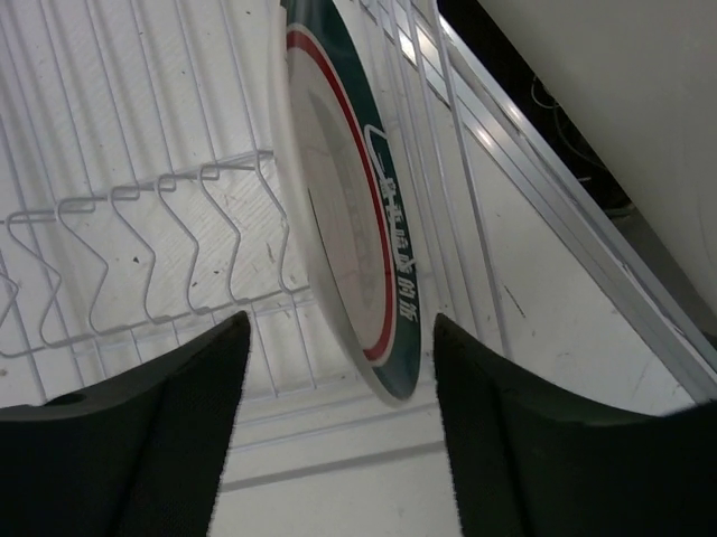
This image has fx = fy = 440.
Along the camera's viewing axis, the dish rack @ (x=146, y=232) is 32.4cm out.
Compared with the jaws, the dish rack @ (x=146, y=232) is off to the left.
